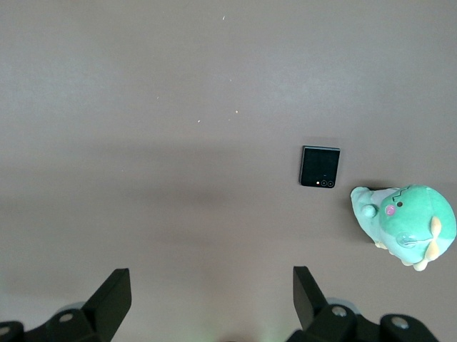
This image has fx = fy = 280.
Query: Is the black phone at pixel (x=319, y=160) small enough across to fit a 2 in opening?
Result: no
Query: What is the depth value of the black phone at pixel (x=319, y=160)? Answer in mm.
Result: 564
